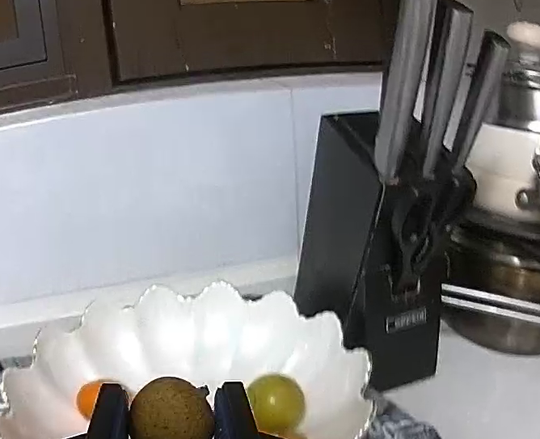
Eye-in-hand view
When pixel (x=326, y=356) and pixel (x=438, y=6) are compared by distance to the camera, the closer is pixel (x=438, y=6).
The range from the camera to pixel (x=398, y=143) is 0.330 m.
The picture puts pixel (x=27, y=116) at a depth of 0.448 m.
Going straight from pixel (x=438, y=6) to pixel (x=398, y=143) covers 0.097 m.
From the viewpoint of this photo, pixel (x=113, y=154) is 0.469 m away.
Taking depth into account, pixel (x=326, y=356) and pixel (x=113, y=154) are 0.276 m apart.
